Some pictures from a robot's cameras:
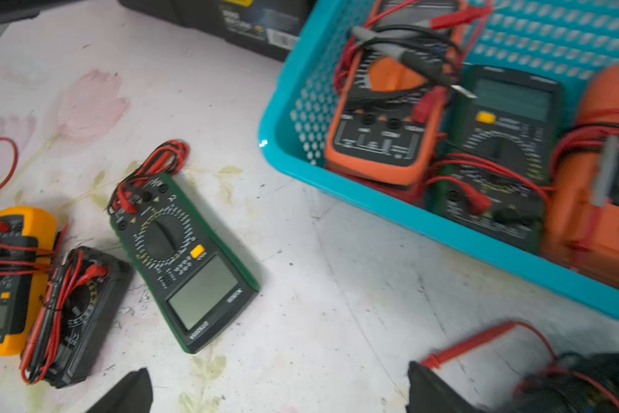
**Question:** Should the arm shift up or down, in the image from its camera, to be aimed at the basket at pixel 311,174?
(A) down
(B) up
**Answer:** (B)

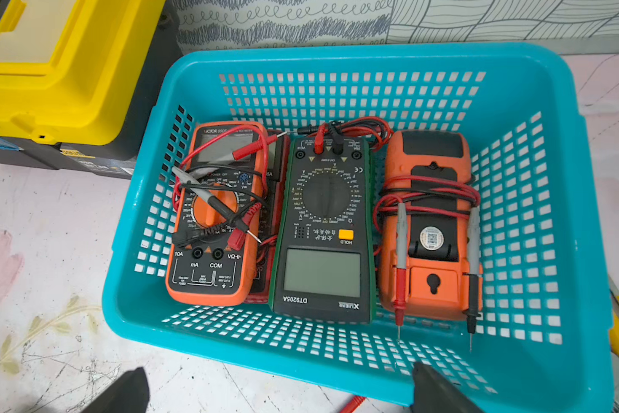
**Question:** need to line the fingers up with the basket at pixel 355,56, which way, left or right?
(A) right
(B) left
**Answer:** (A)

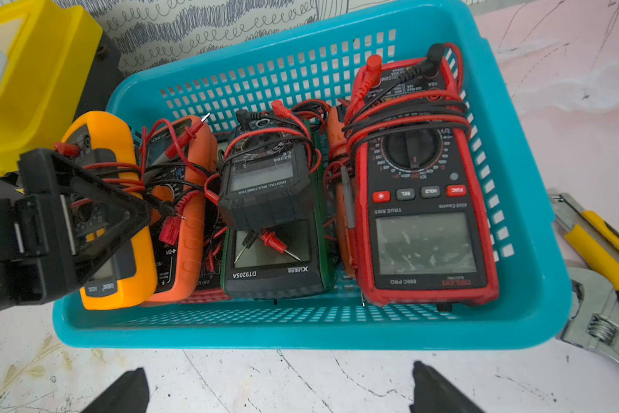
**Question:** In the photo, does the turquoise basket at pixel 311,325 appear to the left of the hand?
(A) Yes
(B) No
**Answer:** (B)

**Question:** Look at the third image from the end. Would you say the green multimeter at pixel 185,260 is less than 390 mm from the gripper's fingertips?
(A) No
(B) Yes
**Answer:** (B)

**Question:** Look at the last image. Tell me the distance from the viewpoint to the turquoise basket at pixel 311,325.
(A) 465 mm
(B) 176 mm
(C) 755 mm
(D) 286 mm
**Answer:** (B)

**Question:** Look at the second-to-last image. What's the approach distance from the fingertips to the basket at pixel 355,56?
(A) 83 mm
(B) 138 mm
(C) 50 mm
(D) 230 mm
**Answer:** (D)

